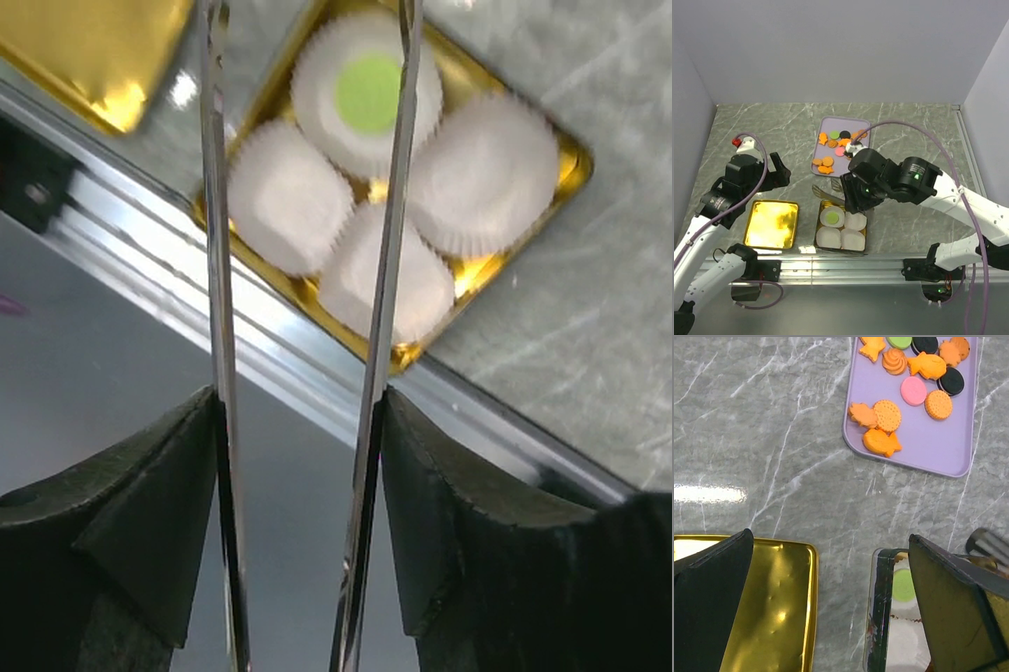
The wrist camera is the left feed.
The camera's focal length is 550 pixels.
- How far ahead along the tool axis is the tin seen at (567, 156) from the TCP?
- ~186 mm
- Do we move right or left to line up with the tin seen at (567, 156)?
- right
